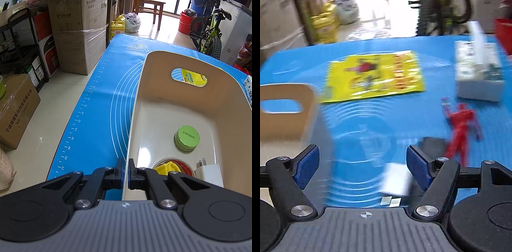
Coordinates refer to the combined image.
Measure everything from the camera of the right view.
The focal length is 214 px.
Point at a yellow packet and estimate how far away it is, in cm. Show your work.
Position in the image: (375, 77)
Edges: (326, 81), (420, 69)
Size in the image = √((420 − 326)² + (81 − 69)²) = 95 px
Real size ≈ 21.0 cm
Depth = focal length × real size / size in the image = 214 × 21.0 / 95 = 47.3 cm
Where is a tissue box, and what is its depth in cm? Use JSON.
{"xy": [479, 78], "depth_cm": 33.0}
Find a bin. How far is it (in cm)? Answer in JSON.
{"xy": [276, 122], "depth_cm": 35.8}
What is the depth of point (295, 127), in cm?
35.4
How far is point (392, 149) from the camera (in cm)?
33.0
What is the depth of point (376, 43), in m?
0.561
